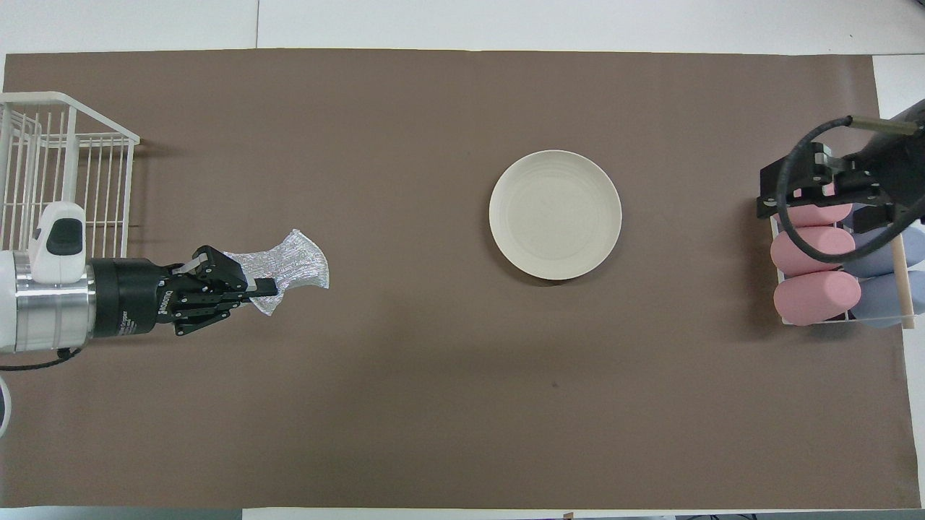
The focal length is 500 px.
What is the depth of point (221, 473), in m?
0.810
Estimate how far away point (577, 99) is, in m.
0.889
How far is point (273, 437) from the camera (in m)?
0.818
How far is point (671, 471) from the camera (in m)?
0.816
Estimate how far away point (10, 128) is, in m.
0.776
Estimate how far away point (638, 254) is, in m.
0.856
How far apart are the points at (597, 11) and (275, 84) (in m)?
0.593
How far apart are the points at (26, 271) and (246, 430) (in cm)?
49.5
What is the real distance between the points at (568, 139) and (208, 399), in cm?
74.7
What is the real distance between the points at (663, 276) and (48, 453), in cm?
105.2
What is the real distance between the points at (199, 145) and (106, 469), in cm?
55.7
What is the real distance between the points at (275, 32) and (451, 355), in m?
0.656
